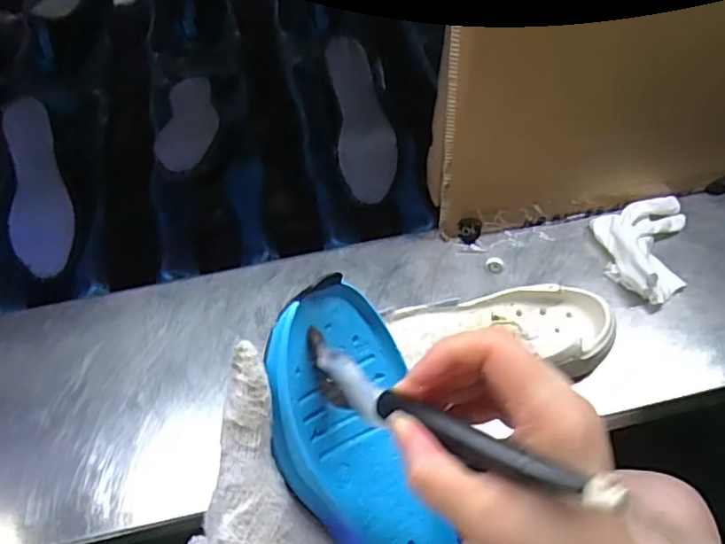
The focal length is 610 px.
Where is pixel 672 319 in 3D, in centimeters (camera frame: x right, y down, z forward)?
(30.1, 4.6, 59.5)

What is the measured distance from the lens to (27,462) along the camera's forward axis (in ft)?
1.741

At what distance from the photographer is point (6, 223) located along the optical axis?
2.322ft

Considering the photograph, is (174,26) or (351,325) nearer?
(351,325)

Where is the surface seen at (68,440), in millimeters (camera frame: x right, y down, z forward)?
(-260, 149, 541)

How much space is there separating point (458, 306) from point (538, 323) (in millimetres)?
75

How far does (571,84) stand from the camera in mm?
542

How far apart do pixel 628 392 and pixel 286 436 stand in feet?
1.245

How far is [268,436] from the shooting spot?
0.302 meters

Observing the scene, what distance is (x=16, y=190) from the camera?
72.1 centimetres

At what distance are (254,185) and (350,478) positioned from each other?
0.498 metres

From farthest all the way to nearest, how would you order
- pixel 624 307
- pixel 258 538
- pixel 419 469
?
pixel 624 307, pixel 258 538, pixel 419 469

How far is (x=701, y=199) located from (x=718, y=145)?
0.218 ft

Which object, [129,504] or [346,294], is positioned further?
[129,504]

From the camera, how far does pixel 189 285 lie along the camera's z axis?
63.2 centimetres

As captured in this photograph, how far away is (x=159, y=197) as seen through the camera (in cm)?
73.8

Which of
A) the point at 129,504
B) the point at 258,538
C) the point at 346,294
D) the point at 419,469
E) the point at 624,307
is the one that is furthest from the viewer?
the point at 624,307

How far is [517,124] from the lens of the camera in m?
0.552

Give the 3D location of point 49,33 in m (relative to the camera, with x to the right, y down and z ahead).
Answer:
(-0.449, -0.342, 0.877)

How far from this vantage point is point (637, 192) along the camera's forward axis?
2.183 feet

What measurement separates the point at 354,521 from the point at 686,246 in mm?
491

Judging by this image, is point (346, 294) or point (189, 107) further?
point (189, 107)

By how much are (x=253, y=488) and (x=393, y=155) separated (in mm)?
536
